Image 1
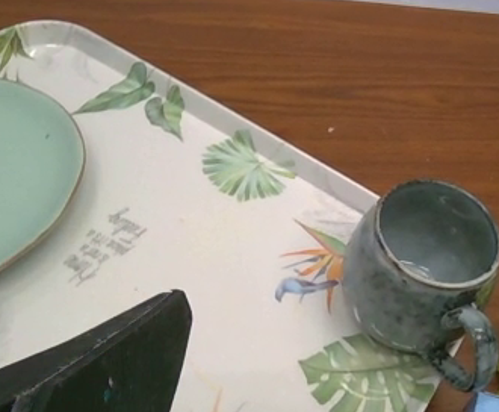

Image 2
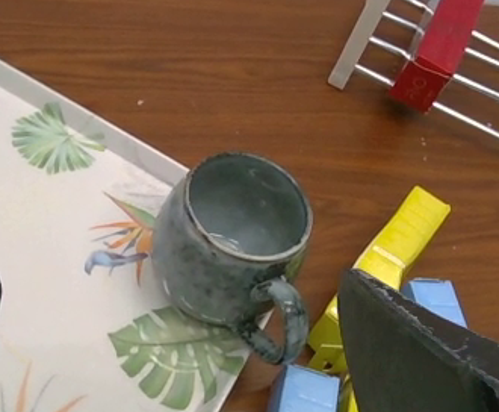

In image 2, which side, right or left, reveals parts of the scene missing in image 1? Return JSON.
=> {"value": "right"}
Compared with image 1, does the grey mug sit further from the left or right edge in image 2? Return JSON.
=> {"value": "right"}
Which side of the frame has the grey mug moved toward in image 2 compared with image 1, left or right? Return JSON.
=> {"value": "left"}
